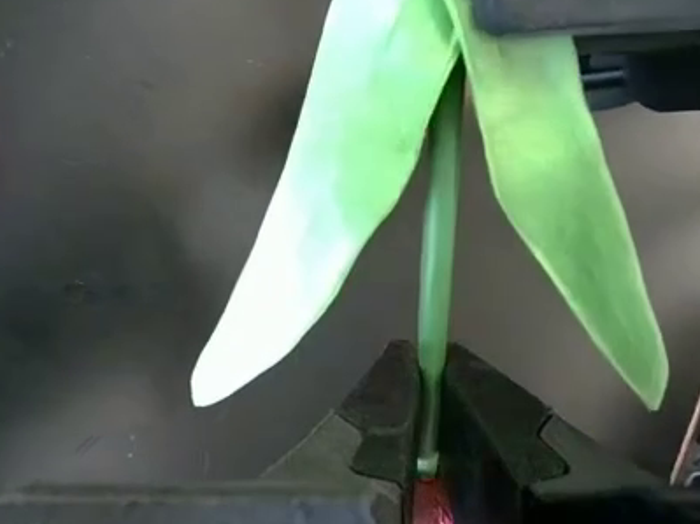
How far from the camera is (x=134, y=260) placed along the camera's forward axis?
22.7 cm

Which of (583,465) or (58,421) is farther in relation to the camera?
(58,421)

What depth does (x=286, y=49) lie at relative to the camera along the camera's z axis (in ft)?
0.817

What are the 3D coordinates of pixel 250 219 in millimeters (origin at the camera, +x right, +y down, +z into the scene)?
(-42, -18, 245)

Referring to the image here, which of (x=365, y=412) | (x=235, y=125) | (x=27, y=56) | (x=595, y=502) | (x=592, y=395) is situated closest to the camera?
(x=595, y=502)

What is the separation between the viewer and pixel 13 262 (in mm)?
210

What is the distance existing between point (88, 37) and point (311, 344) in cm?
15.2

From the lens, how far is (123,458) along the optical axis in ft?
0.749

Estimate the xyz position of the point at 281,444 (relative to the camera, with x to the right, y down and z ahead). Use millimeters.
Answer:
(-30, 82, 255)

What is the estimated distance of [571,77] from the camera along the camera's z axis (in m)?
0.075

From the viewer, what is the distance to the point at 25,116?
0.210 meters

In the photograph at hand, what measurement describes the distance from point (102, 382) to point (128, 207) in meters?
0.069

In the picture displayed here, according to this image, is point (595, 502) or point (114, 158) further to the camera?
point (114, 158)

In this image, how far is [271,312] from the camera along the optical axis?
94 millimetres

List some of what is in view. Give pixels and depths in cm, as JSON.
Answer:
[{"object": "leaves", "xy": [335, 209], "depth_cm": 8.6}, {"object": "thin green stem", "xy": [432, 323], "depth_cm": 9.3}]

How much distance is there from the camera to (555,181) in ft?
0.260

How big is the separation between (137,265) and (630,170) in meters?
0.284

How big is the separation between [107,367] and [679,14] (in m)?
0.220
